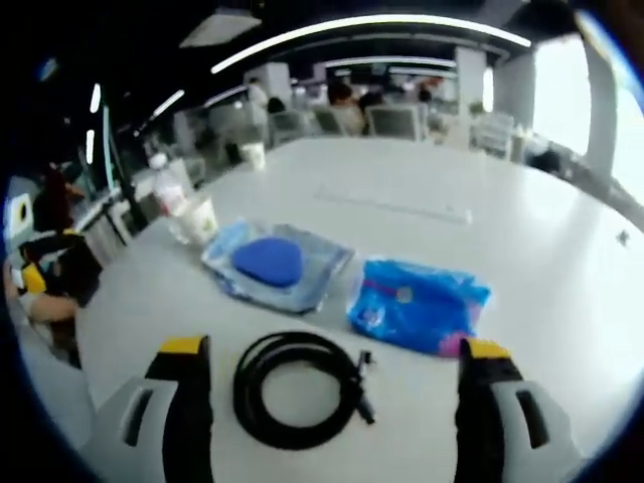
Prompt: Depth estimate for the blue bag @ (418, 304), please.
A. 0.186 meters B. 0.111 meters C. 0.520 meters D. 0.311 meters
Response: A

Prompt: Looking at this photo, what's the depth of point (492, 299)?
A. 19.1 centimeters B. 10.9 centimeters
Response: A

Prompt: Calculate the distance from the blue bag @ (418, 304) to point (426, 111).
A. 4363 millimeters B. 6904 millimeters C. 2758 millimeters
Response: C

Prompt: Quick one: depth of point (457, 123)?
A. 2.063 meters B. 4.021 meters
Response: A

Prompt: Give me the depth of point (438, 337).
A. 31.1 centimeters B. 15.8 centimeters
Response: B

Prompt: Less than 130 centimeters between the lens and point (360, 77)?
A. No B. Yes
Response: A

